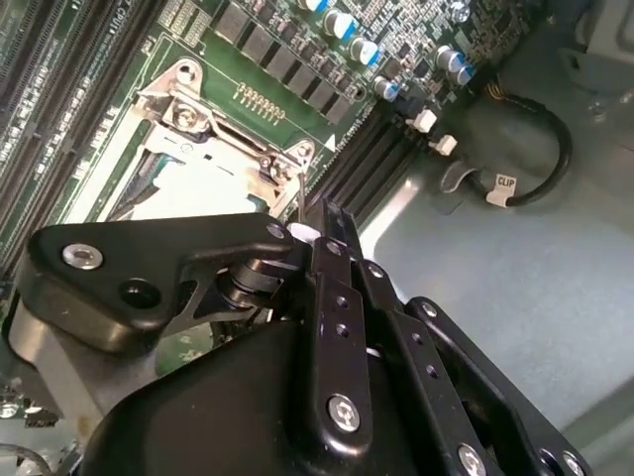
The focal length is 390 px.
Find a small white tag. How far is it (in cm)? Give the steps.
Location: (505, 182)
Edges: (495, 204), (508, 176)
Span in pixels = sqrt((508 - 495)^2 + (204 - 176)^2) = 31 px
True span ≈ 1.3 cm
Depth = focal length * true span / span in pixels = 390 * 1.3 / 31 = 16.4 cm
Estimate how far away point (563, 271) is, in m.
0.148
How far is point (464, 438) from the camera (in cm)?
6.8
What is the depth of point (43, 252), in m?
0.064
